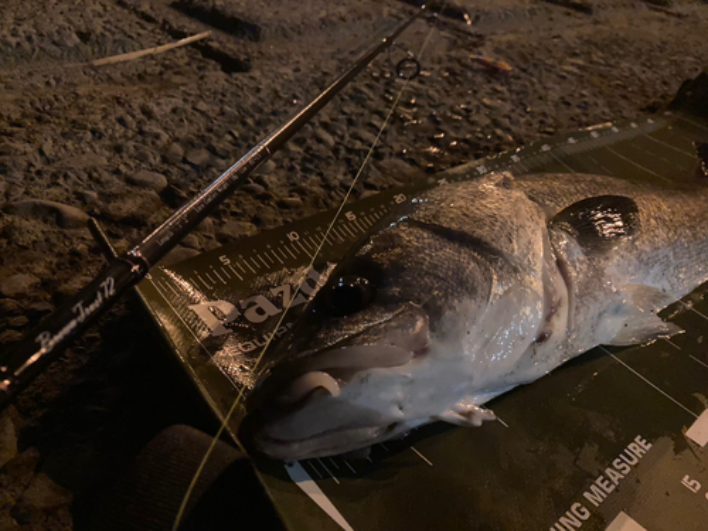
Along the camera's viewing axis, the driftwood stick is 22.5 inches out.
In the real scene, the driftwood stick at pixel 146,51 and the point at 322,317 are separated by 17.5 inches, point to point.
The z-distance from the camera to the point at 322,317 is 10.0 inches.
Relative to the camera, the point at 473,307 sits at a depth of 10.5 inches.
